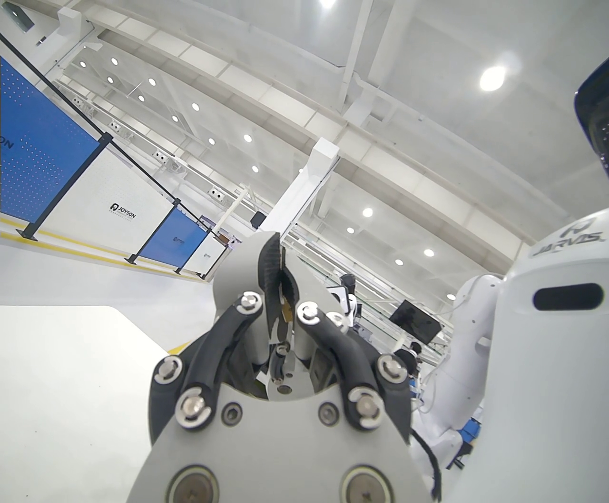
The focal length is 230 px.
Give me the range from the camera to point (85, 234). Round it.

Approx. 94 inches

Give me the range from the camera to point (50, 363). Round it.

Approx. 14 inches

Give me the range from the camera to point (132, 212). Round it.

Approx. 109 inches

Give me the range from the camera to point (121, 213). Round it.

Approx. 104 inches

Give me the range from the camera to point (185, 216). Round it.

Approx. 146 inches

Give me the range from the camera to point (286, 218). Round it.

Approx. 148 inches

